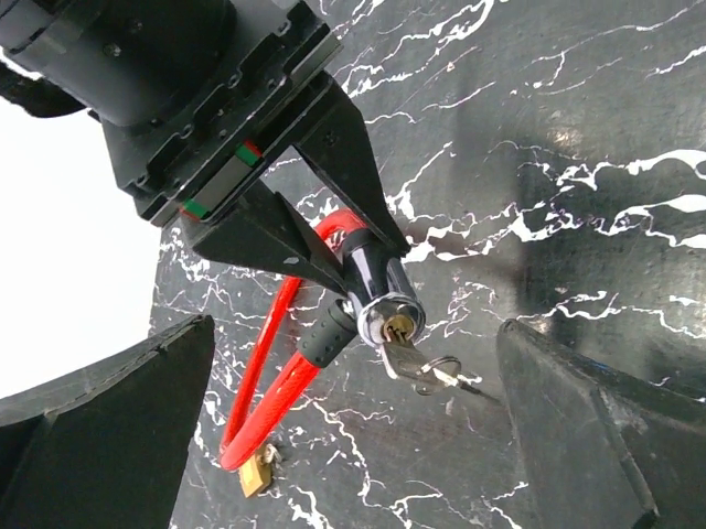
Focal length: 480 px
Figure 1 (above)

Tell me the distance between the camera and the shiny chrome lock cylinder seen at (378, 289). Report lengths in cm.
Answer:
around 16.9 cm
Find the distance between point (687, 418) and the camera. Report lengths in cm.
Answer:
around 6.8 cm
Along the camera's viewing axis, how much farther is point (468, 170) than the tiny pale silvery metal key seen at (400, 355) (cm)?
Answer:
around 10.3 cm
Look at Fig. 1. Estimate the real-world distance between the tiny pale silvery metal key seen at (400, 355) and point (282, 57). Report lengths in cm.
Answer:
around 10.0 cm
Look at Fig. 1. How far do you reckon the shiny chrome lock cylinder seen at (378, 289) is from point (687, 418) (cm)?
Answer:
around 11.0 cm
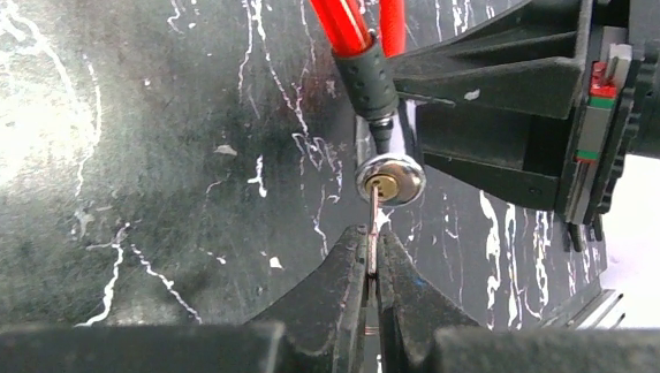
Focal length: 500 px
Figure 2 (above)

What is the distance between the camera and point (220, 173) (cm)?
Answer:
around 18.6 cm
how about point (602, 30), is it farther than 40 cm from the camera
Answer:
no
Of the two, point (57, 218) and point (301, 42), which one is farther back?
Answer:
point (301, 42)
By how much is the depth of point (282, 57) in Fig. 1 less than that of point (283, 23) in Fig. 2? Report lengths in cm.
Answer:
8.1 cm
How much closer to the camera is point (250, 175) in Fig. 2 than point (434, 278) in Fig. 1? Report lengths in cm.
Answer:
7.6 cm
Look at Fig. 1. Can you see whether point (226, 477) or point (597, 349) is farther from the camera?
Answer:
point (226, 477)
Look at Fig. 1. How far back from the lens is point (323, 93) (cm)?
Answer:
around 14.0 cm
